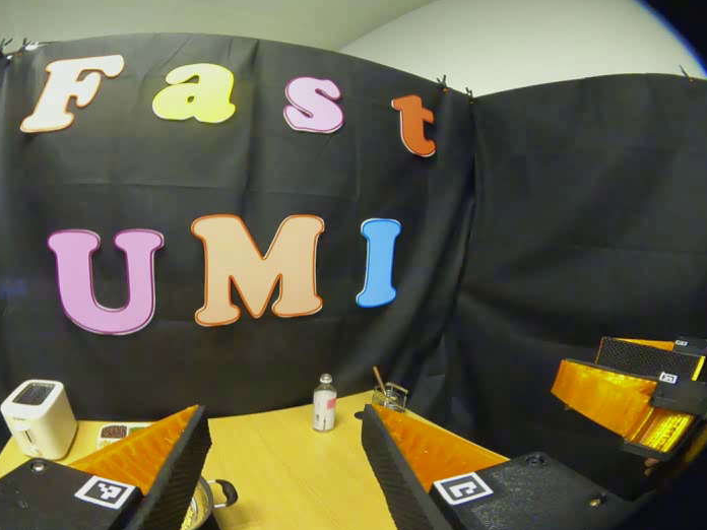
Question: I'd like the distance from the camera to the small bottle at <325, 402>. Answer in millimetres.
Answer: 743

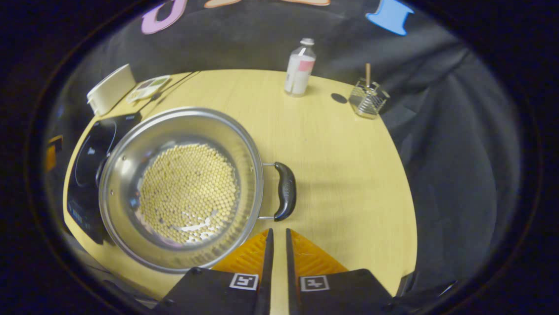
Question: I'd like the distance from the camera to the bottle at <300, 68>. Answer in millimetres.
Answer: 325

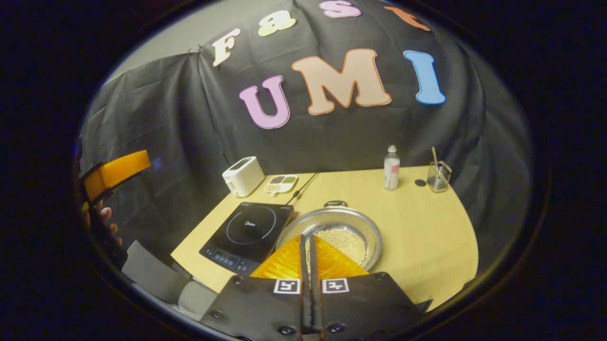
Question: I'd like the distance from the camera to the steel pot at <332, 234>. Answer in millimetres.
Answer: 425

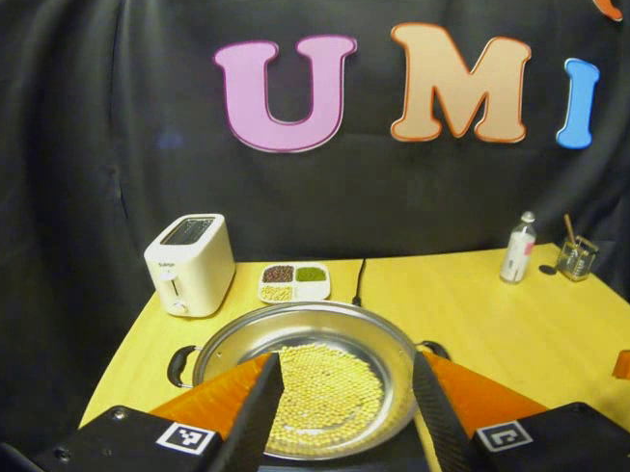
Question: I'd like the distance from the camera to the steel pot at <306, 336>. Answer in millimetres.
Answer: 415

